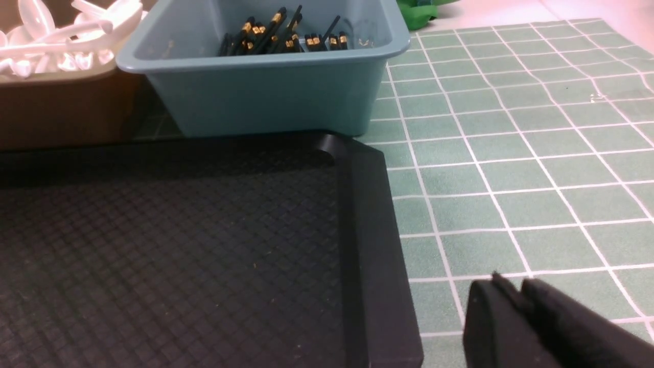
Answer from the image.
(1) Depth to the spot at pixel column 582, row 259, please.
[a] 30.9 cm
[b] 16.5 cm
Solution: [a] 30.9 cm
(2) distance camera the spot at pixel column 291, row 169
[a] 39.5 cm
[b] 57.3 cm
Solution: [a] 39.5 cm
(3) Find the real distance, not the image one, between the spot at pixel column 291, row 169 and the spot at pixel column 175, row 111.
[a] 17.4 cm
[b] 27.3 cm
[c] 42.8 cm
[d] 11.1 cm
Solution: [d] 11.1 cm
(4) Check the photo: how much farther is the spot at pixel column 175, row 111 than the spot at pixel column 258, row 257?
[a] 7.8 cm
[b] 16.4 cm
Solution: [a] 7.8 cm
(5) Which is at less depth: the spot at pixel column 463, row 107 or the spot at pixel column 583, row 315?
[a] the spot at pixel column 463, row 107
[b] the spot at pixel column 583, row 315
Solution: [b] the spot at pixel column 583, row 315
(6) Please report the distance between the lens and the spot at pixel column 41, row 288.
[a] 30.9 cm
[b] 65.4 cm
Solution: [a] 30.9 cm
